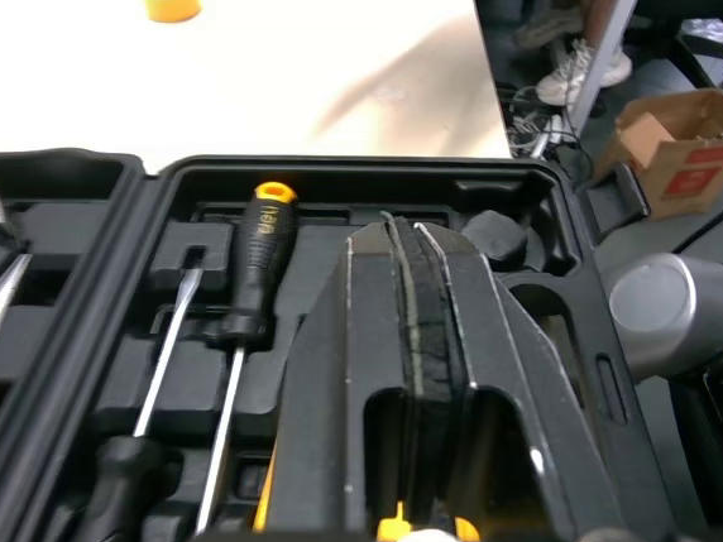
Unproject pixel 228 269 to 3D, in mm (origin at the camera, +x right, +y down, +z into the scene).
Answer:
(-56, -1, 208)

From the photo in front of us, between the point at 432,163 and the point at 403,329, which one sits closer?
the point at 403,329

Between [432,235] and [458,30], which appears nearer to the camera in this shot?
[432,235]

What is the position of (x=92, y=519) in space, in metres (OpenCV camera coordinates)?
(-0.083, 0.077, 0.154)

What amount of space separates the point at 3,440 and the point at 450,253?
6.35 inches

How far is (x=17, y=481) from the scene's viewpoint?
0.151 meters

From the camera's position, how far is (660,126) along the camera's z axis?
1.091 m

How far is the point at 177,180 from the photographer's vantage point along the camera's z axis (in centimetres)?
23.2

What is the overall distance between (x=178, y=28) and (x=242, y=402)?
0.392 meters

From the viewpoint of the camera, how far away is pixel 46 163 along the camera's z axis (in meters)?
0.239

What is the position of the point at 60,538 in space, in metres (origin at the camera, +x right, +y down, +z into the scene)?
(-0.091, 0.081, 0.150)

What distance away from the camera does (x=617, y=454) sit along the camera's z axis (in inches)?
5.74

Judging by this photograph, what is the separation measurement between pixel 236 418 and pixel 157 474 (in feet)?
0.101

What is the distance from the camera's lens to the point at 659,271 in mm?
371

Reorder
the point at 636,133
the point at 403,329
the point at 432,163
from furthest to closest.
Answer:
the point at 636,133, the point at 432,163, the point at 403,329

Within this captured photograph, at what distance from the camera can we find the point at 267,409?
168mm

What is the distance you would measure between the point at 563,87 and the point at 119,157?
1.383 m

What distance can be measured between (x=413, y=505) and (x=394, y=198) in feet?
0.616

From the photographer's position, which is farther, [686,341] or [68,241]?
[686,341]

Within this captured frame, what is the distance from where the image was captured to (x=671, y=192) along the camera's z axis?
1.119 m

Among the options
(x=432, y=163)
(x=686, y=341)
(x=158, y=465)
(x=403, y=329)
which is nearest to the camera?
(x=403, y=329)

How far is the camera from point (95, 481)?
167 millimetres

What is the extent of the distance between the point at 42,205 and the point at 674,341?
39.6cm
